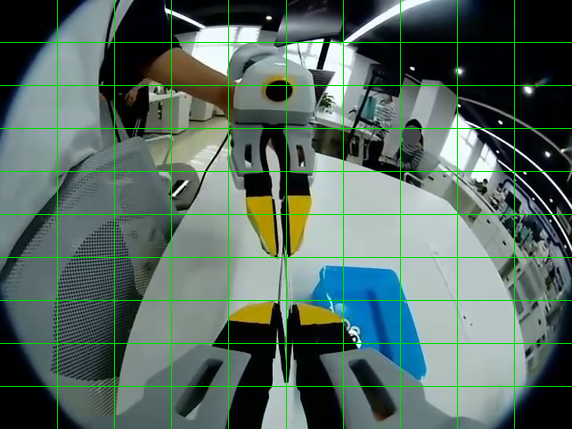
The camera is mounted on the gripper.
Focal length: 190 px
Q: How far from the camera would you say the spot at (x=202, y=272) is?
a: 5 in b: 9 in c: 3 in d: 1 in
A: b: 9 in
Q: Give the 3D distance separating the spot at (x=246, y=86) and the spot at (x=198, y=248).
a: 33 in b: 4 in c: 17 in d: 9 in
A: d: 9 in
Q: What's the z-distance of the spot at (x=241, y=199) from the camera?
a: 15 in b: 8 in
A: a: 15 in
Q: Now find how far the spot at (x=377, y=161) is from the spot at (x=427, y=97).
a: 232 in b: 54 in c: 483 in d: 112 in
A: d: 112 in
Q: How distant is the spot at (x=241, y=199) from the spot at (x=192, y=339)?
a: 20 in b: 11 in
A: b: 11 in
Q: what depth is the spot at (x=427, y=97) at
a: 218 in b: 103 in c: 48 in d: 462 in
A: b: 103 in
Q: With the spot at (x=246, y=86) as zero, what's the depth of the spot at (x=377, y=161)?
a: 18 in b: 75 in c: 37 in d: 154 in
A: b: 75 in
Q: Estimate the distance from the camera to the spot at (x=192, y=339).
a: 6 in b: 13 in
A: a: 6 in
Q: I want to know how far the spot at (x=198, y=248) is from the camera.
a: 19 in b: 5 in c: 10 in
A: c: 10 in
